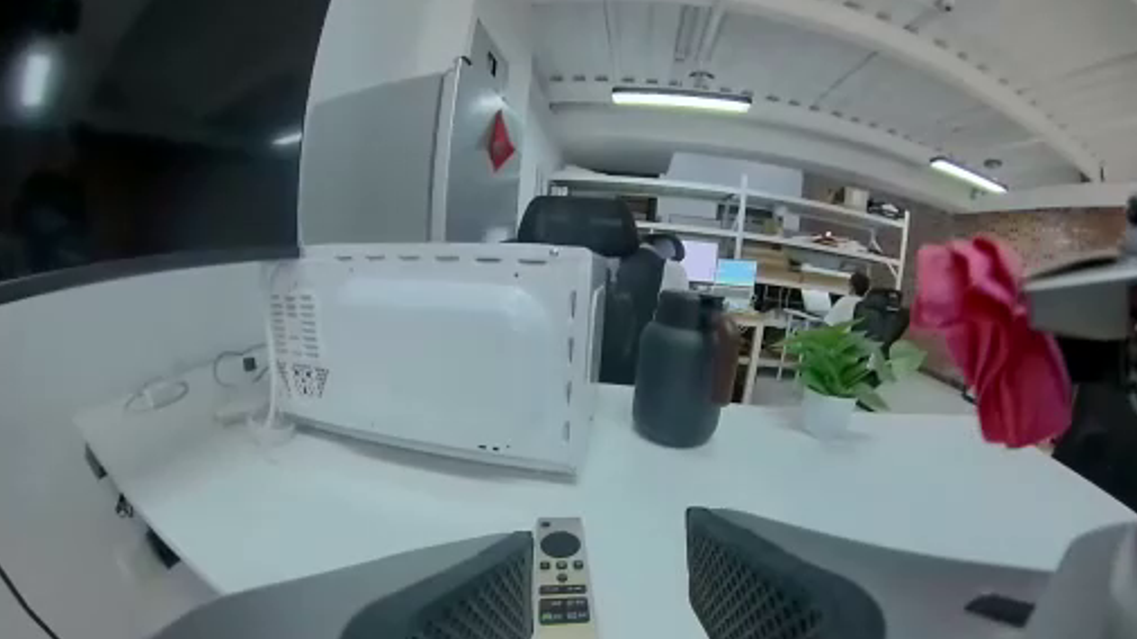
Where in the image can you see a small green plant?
(840, 370)

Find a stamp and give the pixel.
Not in view

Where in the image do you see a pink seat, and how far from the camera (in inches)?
Not in view

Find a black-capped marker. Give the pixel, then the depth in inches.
Black-capped marker not found

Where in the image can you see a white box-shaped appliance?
(435, 352)

